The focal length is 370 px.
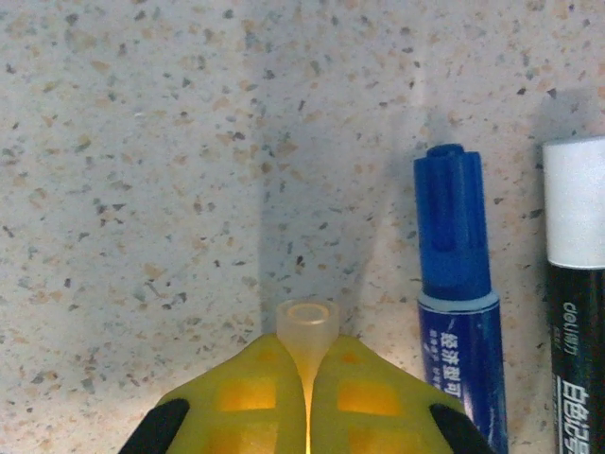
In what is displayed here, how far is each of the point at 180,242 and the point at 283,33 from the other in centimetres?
5.5

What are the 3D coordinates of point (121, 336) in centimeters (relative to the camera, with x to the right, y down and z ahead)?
(-4.6, 2.8, 9.2)

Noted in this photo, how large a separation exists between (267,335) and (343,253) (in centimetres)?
2.9

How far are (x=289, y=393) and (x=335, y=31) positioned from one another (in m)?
0.079

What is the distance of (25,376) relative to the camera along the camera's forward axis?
0.300 ft

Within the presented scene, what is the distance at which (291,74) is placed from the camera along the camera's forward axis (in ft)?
0.283

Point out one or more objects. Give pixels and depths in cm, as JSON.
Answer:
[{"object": "white cap", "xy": [576, 202], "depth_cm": 8.6}, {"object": "blue cap", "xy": [453, 222], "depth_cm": 8.1}]

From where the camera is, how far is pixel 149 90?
0.274 feet

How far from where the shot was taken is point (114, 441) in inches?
3.80

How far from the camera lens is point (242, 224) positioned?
9.1 cm

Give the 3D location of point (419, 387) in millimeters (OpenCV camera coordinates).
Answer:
(21, 29, 67)

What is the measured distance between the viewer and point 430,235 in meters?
0.082

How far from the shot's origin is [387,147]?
0.091 meters

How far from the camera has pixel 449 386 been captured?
0.280 feet

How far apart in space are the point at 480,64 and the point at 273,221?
0.064 meters
